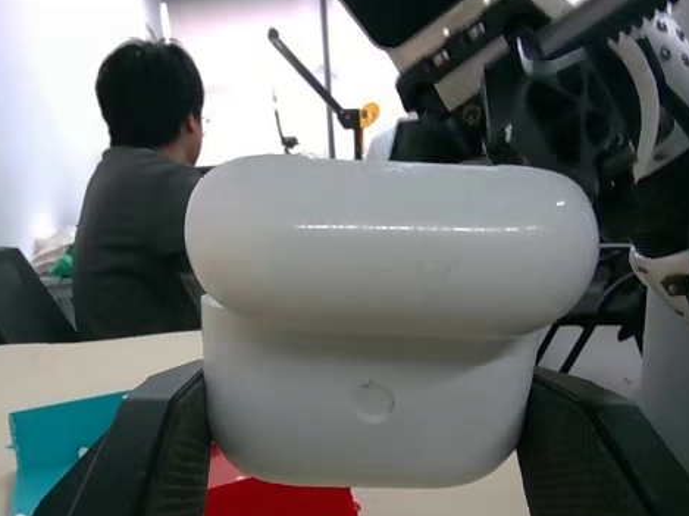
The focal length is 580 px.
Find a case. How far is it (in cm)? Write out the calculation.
Pixel: (388, 321)
Edge pixels: (201, 316), (539, 331)
Span in the image = √((539 - 201)² + (331 - 316)²) = 338 px
Physical span ≈ 4.9 cm
Depth = focal length × physical span / span in the image = 580 × 4.9 / 338 = 8.4 cm
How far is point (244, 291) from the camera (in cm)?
7.6
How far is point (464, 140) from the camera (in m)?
0.172
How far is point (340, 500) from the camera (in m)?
0.301
